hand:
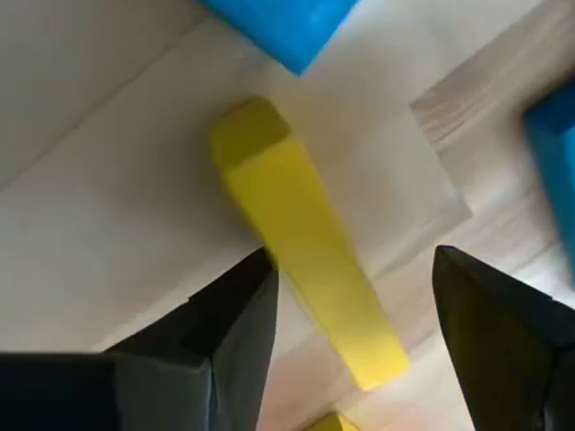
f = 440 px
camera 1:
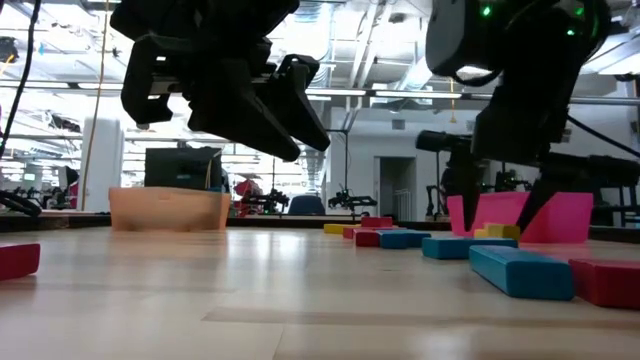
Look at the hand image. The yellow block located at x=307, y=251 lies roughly 0.8 inches from the fingertips.
